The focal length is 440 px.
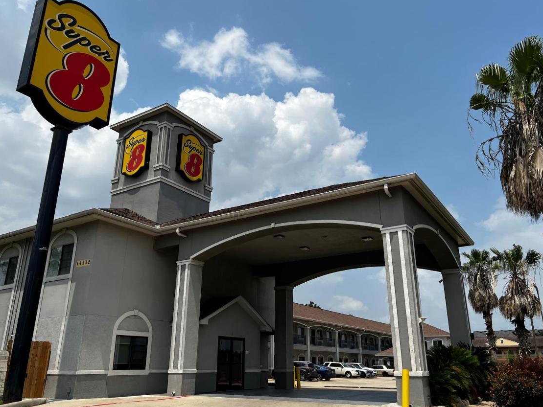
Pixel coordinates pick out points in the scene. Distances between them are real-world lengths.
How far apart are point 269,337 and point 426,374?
508 inches

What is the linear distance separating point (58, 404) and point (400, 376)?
33.8ft

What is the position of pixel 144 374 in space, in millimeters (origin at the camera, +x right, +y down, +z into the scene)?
(-5008, 6734, 17325)

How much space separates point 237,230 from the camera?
1689 cm

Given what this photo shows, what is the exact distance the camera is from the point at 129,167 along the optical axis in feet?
77.6

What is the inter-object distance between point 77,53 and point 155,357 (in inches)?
468

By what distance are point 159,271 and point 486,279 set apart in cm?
2703

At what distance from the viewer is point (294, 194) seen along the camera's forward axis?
16.4m

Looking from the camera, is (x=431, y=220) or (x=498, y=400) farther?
(x=431, y=220)

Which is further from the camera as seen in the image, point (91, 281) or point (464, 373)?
point (91, 281)

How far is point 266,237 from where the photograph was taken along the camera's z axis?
18526mm

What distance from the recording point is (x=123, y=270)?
1751cm

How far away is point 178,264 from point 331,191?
24.1ft

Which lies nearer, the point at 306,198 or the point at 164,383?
the point at 306,198

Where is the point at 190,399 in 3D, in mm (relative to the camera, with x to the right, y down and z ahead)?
(-2754, 6704, 15008)

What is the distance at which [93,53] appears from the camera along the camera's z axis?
1567 centimetres

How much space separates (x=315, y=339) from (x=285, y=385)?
2804 centimetres

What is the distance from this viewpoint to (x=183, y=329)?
16832mm

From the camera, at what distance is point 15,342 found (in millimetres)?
12474

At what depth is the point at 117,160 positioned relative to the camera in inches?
967

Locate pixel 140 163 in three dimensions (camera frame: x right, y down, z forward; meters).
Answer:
(-6.82, -2.07, 23.06)

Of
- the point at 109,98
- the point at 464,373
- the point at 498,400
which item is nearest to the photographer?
the point at 498,400

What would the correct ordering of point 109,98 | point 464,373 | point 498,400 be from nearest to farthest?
point 498,400 < point 464,373 < point 109,98
